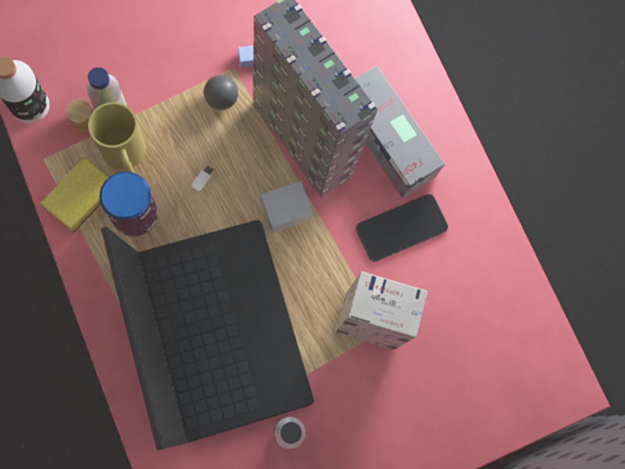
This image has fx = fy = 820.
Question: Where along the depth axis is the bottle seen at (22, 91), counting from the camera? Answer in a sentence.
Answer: Seen from the camera, the bottle seen at (22, 91) lies at a depth of 1.23 m.

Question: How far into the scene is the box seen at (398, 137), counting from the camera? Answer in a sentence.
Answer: The photo places the box seen at (398, 137) at a depth of 1.29 m.

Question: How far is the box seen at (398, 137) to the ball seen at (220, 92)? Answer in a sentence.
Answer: The distance of the box seen at (398, 137) from the ball seen at (220, 92) is about 0.29 m.

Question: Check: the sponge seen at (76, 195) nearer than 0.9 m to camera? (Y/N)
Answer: N

